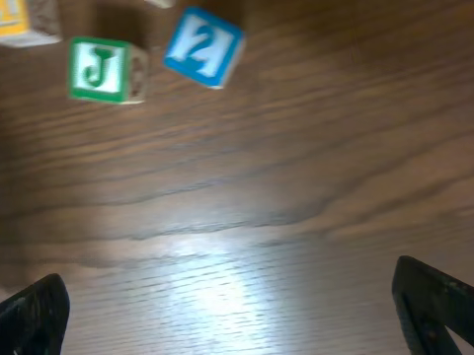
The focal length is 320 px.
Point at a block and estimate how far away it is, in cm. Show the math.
Pixel: (206, 45)
Edges: (175, 34), (236, 63)
Size in the image = √((236 - 175)² + (63 - 34)²) = 68 px
Physical size ≈ 3.2 cm
Depth = focal length · physical size / size in the image = 320 · 3.2 / 68 = 15.1 cm
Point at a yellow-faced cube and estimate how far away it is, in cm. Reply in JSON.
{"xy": [9, 23], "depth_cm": 15.8}
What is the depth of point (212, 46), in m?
0.153
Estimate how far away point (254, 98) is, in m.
0.188
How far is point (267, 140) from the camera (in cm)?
19.2
